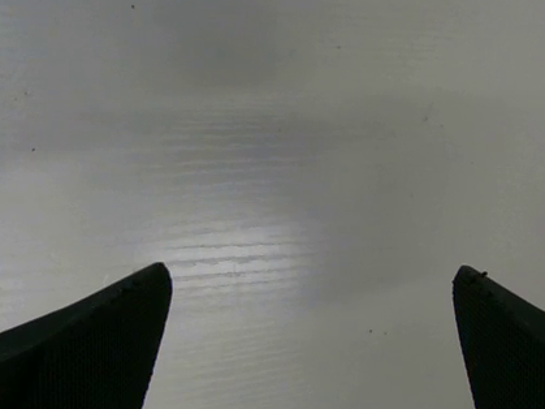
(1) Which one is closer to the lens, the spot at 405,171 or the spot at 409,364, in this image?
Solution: The spot at 405,171.
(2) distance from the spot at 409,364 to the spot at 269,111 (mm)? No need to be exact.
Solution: 172 millimeters.
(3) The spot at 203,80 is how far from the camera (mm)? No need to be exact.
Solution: 203 millimeters.
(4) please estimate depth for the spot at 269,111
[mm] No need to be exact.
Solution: 215 millimeters.
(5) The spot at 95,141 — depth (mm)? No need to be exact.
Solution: 197 millimeters.
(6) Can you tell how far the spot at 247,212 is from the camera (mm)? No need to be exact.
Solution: 226 millimeters.
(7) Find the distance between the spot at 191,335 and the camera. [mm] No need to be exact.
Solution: 236 millimeters.
